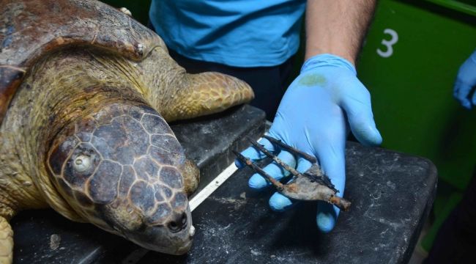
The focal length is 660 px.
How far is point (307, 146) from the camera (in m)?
0.70
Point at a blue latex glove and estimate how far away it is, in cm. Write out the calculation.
Position in the image: (318, 127)
Endpoints: (283, 210), (343, 59)
Span in pixels = √((343 - 283)² + (210 - 59)²) = 162 px
Physical span ≈ 17.5 cm
Depth = focal length · physical span / span in pixels = 660 · 17.5 / 162 = 71.3 cm
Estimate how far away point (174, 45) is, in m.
0.93
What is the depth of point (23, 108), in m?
0.64
